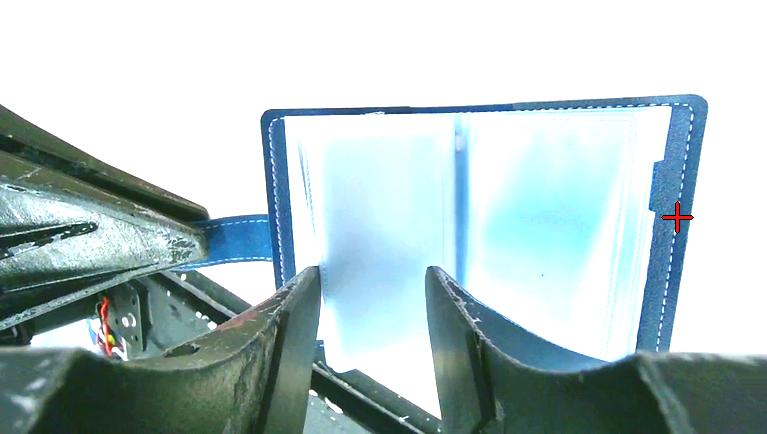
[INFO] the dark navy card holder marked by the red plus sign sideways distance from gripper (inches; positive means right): 4
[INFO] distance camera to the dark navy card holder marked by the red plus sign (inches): 5
